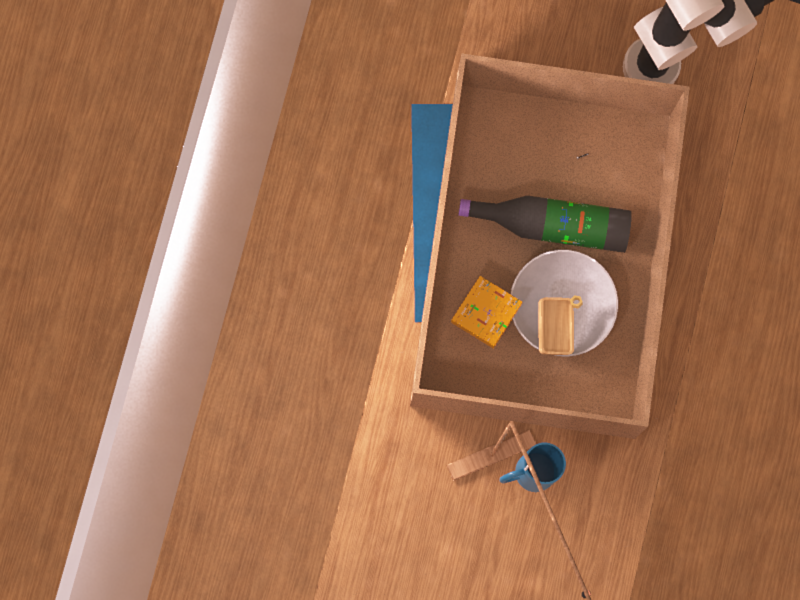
- Could you tell me how far apart the box @ (486, 312) and the point at (505, 207) really are? Use metres. Leave out the unit.
= 0.20
- Camera distance of the tray @ (556, 326)? Use metres. Leave out the unit.
= 3.92
- Along the viewing direction, how far away is the bowl @ (567, 283)? Use metres. Leave out the unit.
= 3.99
- Depth reading at the mug @ (543, 465)? Use metres. Leave out the unit.
= 3.68
- How much farther from the camera is the point at (668, 569) than the point at (505, 207)? Use metres. Leave out the unit.
= 0.79
- Work out how far the box @ (486, 312) is from the camera's viewpoint. Use metres. Leave out the unit.
= 3.91
